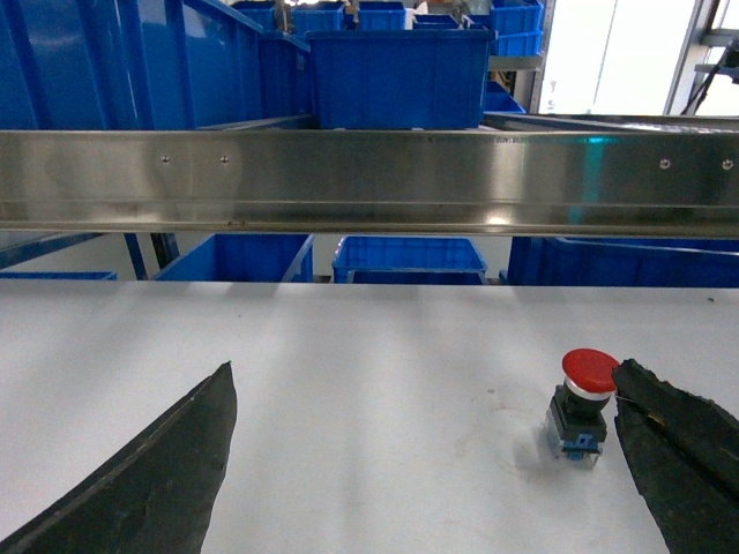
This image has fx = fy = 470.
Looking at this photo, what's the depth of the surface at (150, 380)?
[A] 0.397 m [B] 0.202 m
A
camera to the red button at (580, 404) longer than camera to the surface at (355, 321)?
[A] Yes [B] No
B
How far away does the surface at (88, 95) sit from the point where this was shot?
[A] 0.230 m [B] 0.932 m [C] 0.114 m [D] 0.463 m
D
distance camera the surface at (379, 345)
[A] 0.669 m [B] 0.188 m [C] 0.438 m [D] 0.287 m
C
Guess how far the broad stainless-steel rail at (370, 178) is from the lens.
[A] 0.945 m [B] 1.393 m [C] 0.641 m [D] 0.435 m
D
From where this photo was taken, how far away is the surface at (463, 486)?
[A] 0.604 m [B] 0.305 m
B
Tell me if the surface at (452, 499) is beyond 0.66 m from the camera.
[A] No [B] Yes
A
